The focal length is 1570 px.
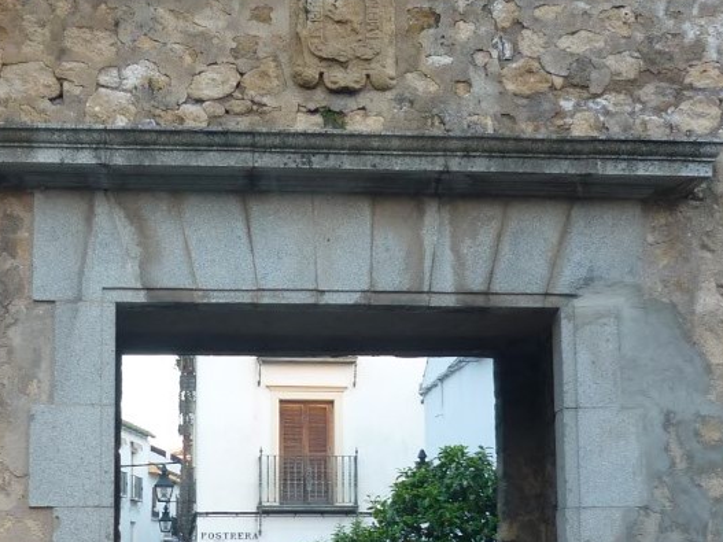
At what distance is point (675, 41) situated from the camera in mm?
7006

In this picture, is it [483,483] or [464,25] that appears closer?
[464,25]

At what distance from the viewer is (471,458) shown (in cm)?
1568

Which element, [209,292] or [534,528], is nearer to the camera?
[209,292]

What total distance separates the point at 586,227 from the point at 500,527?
6.89 ft

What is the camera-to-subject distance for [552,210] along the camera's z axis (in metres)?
6.83

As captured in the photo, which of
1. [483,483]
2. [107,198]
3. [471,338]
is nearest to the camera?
[107,198]

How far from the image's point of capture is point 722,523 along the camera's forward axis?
6.61 meters

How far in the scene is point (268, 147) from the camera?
6508mm

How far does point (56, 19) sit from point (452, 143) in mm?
1751

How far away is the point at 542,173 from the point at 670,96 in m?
0.75

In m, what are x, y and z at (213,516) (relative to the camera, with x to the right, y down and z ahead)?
(-2.69, 4.46, 28.28)

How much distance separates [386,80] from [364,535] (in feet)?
33.0

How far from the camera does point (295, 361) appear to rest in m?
28.8

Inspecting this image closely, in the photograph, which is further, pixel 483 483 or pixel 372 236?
pixel 483 483

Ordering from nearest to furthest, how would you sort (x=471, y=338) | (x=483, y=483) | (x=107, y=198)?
(x=107, y=198)
(x=471, y=338)
(x=483, y=483)

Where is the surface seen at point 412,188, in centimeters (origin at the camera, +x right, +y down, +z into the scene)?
(21, -35, 672)

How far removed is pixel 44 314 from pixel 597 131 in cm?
248

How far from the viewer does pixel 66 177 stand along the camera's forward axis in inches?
255

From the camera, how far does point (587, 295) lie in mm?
6795

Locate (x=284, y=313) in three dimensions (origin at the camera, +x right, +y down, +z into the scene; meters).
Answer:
(-0.34, 0.19, 6.93)

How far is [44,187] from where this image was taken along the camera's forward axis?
6532mm

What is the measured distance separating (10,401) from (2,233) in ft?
2.31
